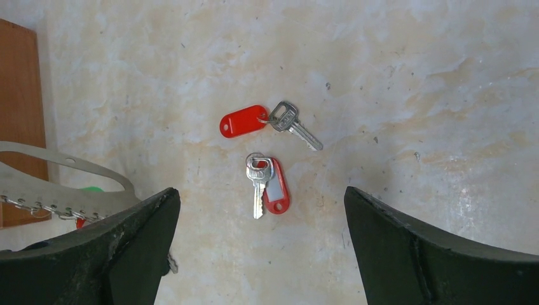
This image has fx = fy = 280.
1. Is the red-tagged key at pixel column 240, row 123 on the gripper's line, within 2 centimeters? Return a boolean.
false
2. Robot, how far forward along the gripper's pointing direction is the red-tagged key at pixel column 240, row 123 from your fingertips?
9.9 centimeters
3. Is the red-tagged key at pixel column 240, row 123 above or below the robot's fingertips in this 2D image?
above
